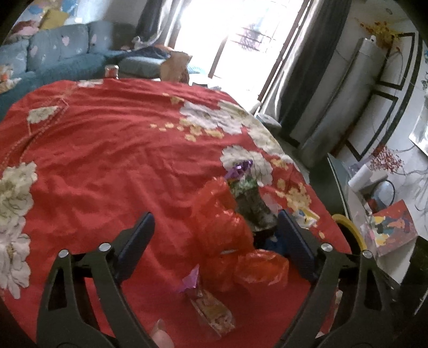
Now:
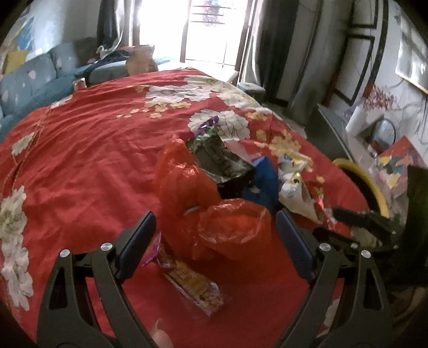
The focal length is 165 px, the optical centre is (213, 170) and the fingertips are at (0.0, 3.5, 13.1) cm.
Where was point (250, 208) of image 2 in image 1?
[277, 259]
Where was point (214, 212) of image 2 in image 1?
[251, 259]
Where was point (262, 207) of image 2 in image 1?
[285, 259]
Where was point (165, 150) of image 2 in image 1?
[212, 190]
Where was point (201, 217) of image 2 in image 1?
[239, 260]
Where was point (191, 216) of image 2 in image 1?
[229, 257]
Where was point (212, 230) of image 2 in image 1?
[246, 272]
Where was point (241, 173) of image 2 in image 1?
[270, 225]
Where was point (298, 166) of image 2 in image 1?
[309, 222]
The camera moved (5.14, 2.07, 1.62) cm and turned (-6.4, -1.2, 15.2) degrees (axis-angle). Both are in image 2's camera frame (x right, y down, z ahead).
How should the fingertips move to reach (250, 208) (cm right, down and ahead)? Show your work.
In image 1: (277, 259)
Lens distortion: too large to triangulate
Estimated depth ≈ 11.7 cm
Right of the camera = (x - centre x) × depth / focal length = (250 - 213) × 11.7 / 165 = 2.6 cm
Down from the camera = (y - centre y) × depth / focal length = (208 - 170) × 11.7 / 165 = 2.7 cm
Offset = (right, down, depth) - fingertips = (2.6, 2.7, 11.7) - (0.0, 3.5, 13.1) = (2.6, -0.8, -1.4) cm
Between the fingers? maybe
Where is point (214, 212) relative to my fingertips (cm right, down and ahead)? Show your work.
In image 1: (251, 259)
Lens distortion: too large to triangulate
Estimated depth ≈ 11.7 cm
Right of the camera = (x - centre x) × depth / focal length = (214 - 213) × 11.7 / 165 = 0.1 cm
Down from the camera = (y - centre y) × depth / focal length = (212 - 170) × 11.7 / 165 = 3.0 cm
Offset = (right, down, depth) - fingertips = (0.1, 3.0, 11.7) - (0.0, 3.5, 13.1) = (0.1, -0.5, -1.4) cm
Between the fingers? yes
